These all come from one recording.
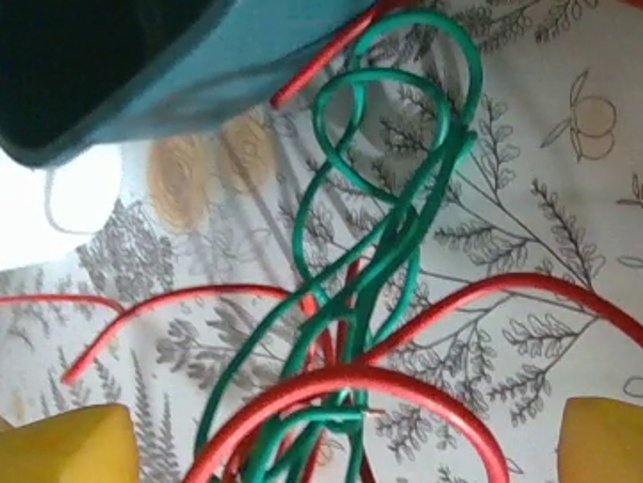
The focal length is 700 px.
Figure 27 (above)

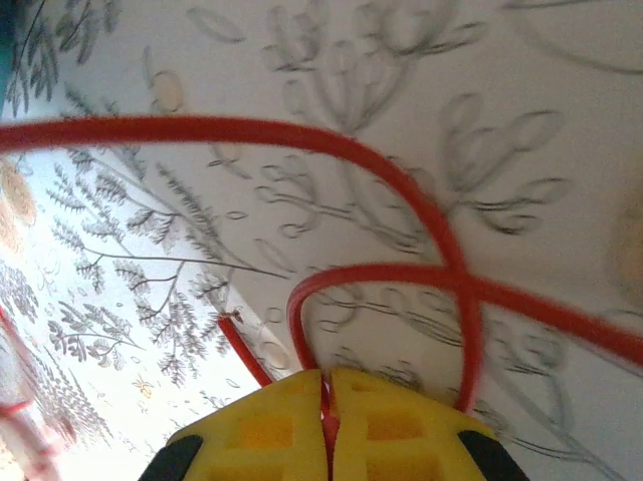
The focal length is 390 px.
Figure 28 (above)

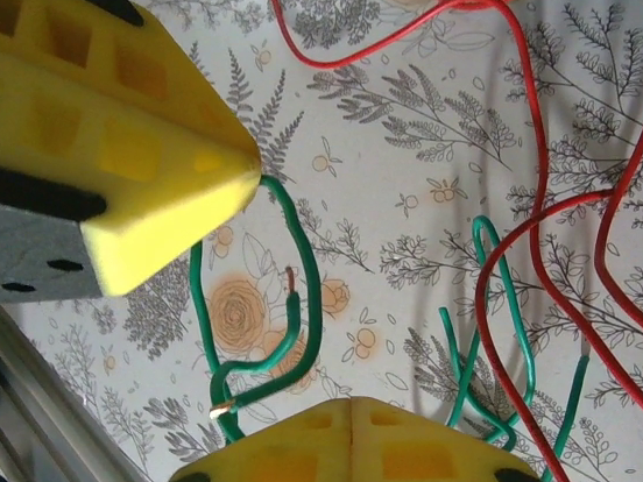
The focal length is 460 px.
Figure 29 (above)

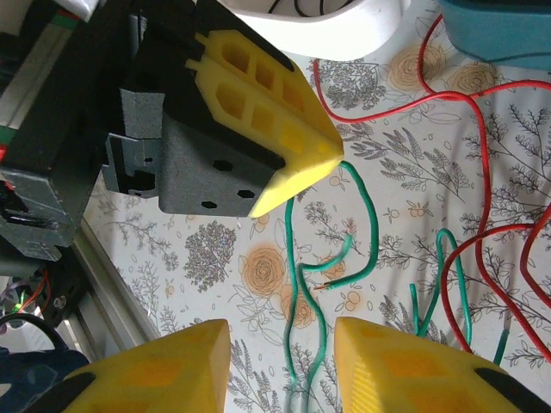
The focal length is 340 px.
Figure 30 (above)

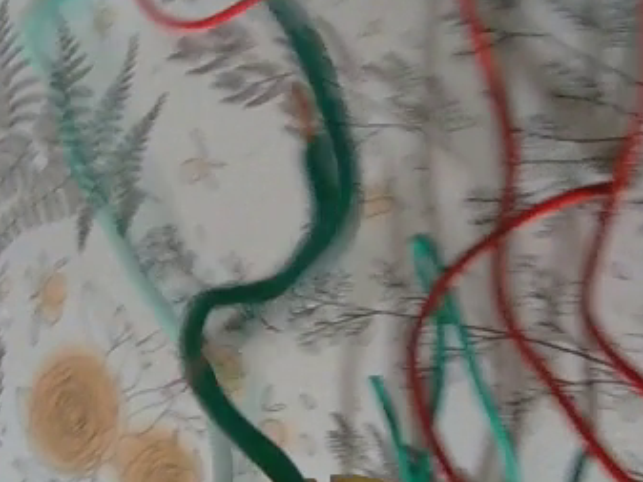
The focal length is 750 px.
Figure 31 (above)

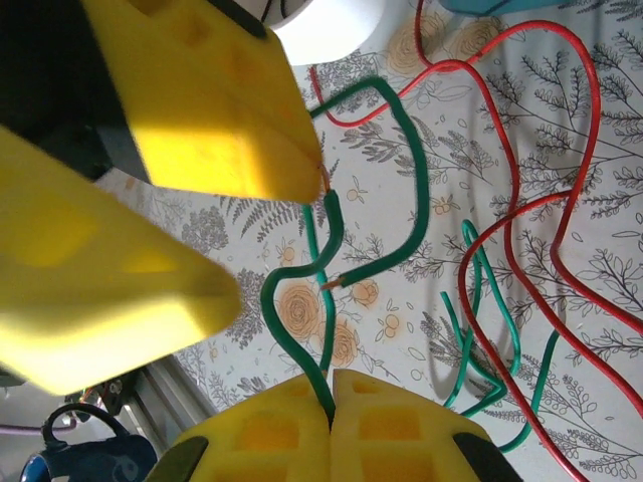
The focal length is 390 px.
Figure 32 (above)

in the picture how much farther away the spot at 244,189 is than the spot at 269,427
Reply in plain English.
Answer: Roughly 0.03 metres.
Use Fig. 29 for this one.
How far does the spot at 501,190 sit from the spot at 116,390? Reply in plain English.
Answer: 0.25 metres or so.
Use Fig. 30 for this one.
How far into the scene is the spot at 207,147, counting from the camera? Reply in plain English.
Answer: Its depth is about 0.09 metres.
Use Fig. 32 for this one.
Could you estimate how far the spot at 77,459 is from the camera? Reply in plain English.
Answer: I'd say 0.31 metres.
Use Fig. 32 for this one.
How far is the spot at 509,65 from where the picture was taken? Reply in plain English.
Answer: Around 0.21 metres.
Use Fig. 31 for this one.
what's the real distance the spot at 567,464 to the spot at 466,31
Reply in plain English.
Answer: Approximately 0.12 metres.
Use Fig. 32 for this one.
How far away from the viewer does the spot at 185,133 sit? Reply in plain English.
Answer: That's 0.10 metres.
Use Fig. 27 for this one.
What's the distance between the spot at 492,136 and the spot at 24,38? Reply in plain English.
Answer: ~0.16 metres
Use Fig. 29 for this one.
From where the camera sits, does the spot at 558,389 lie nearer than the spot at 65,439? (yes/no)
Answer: yes
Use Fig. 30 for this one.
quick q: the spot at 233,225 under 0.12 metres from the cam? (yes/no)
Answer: no
